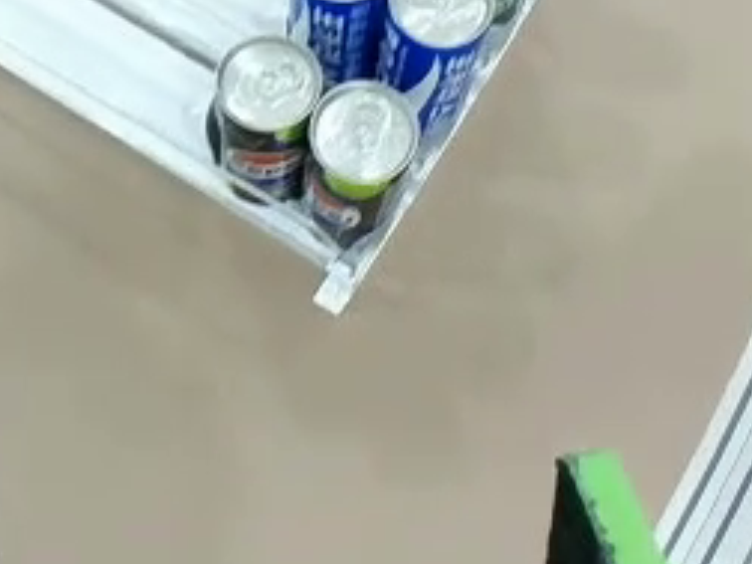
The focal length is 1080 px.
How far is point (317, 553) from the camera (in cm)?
55.2
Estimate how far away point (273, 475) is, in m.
0.57
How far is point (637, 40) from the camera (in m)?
0.67
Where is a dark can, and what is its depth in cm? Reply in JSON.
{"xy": [362, 123], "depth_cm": 50.8}
